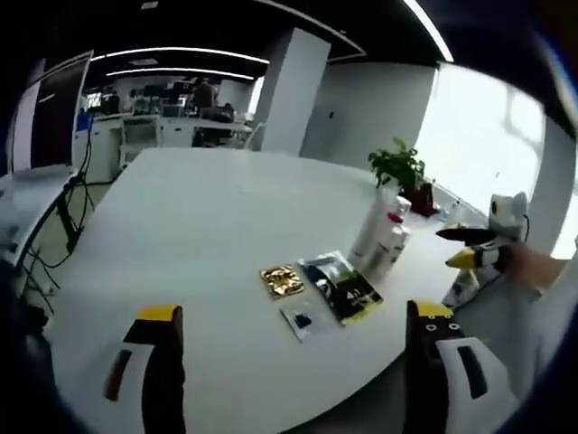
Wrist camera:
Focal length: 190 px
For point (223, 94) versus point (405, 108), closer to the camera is point (405, 108).
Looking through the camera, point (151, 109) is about 292 cm away.
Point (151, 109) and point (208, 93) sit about 147 cm from each other.
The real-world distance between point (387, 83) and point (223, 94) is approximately 436 cm.
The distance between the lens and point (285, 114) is 266 cm.
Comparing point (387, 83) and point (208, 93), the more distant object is point (208, 93).
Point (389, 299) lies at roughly 33 cm from the camera.
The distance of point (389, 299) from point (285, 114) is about 292 cm.
